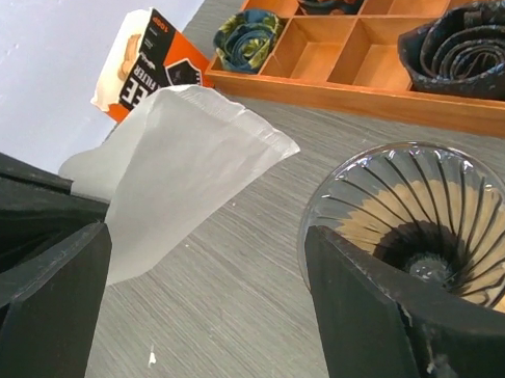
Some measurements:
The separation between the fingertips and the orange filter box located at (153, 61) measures 16.3 in.
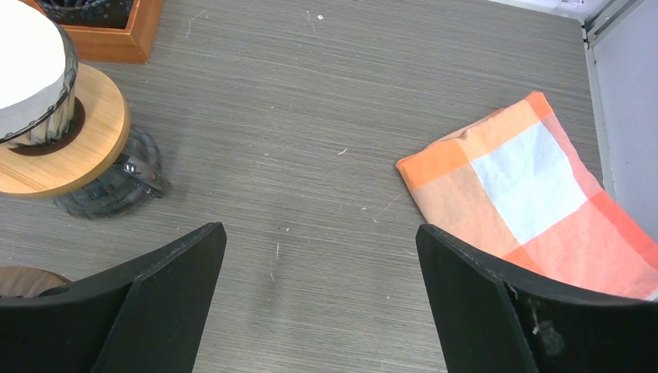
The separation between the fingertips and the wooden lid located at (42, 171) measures 9.0 in.
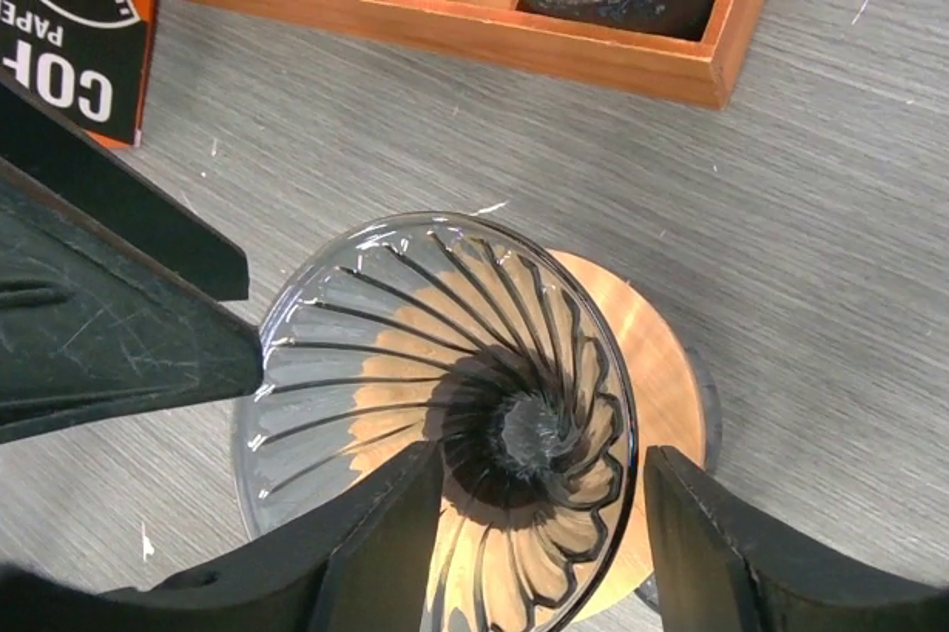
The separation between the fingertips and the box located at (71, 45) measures 16.0 in.
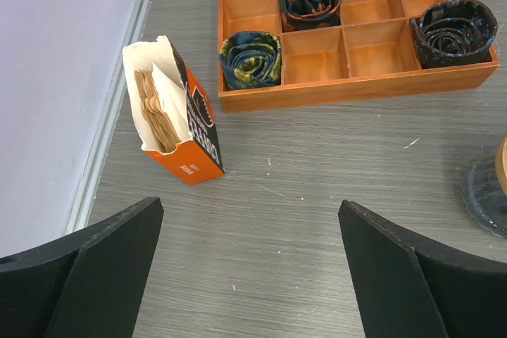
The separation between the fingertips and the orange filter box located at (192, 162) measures 8.1 in.
